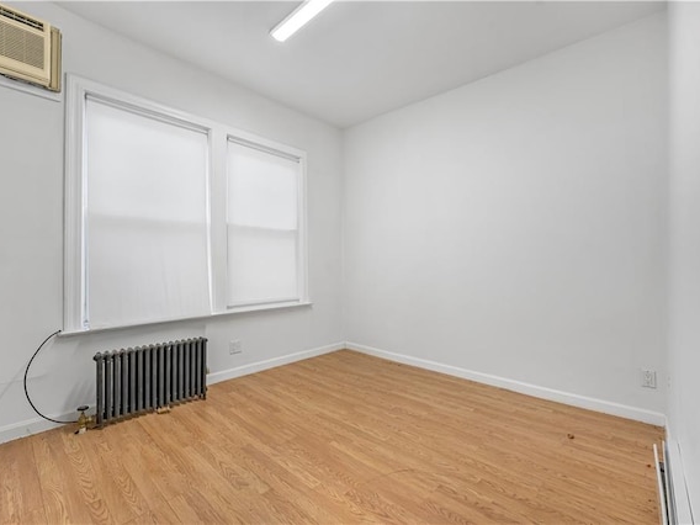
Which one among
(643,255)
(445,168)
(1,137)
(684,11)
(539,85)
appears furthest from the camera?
(445,168)

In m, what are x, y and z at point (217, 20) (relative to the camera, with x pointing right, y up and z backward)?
(-1.05, 1.91, -2.57)

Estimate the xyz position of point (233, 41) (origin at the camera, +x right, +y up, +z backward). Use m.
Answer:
(-1.01, 1.90, -2.82)

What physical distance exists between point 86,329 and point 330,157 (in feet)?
11.2

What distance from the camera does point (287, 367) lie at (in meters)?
3.82

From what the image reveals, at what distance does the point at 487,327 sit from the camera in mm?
3387

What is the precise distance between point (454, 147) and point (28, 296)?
395cm

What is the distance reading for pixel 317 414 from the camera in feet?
8.64

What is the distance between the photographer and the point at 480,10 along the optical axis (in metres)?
2.52

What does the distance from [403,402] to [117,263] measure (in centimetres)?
268

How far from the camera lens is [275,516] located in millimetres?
1543

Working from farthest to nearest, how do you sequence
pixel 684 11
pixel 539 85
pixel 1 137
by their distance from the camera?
pixel 539 85 → pixel 1 137 → pixel 684 11

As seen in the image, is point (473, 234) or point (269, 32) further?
point (473, 234)

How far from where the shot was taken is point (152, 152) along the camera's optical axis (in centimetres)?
288

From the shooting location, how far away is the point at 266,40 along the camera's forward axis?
281cm

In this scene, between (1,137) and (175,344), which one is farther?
(175,344)

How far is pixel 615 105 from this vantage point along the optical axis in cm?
272

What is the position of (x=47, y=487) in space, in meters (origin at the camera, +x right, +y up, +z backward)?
(-1.61, -1.20, -1.71)

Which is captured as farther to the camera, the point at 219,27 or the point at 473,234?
the point at 473,234

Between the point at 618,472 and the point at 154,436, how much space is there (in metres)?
2.89

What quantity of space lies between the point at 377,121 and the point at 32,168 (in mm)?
3568

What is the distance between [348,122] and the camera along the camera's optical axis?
4.57m

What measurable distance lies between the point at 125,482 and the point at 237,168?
286 centimetres
